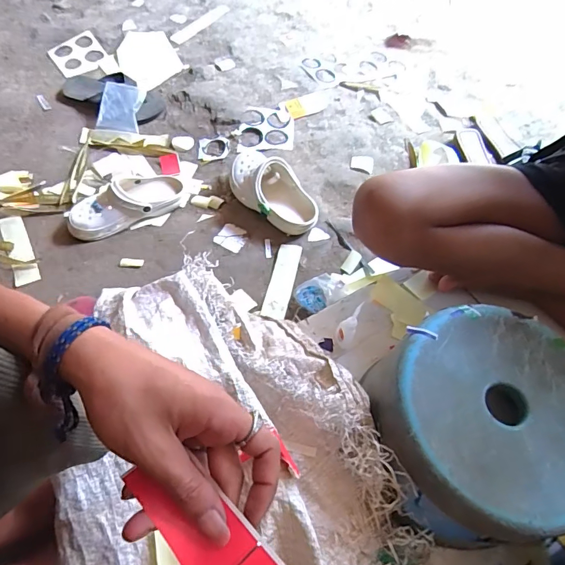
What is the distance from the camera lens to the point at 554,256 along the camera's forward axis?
0.568 meters

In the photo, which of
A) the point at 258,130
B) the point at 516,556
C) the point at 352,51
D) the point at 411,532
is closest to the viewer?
the point at 411,532

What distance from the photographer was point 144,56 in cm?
112.5

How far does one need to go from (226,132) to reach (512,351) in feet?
2.656

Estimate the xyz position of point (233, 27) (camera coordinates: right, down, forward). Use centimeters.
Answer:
(-13.6, -71.7, 117.3)

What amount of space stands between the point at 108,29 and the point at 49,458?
4.080 ft

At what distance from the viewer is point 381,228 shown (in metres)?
0.574

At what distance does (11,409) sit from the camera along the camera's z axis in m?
0.255

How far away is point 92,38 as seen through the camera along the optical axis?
114.5 cm

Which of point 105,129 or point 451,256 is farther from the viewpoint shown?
point 105,129

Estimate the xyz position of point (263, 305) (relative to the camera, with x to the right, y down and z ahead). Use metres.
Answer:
(-0.035, 0.041, 0.767)

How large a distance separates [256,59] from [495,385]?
40.83 inches

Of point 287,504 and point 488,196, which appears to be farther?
point 488,196

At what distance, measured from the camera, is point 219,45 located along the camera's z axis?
1143 mm

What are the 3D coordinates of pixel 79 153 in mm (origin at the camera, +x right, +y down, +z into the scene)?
(-476, -303, 981)

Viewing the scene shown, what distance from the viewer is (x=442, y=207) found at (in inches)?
21.79

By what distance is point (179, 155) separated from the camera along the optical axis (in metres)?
1.006

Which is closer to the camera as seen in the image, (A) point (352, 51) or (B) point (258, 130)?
(B) point (258, 130)

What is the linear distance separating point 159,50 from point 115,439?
1165mm

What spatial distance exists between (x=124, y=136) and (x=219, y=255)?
435 mm

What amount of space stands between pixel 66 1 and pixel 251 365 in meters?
1.345

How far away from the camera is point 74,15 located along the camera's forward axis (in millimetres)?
1205

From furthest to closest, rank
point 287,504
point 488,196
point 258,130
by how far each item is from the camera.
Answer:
point 258,130 → point 488,196 → point 287,504
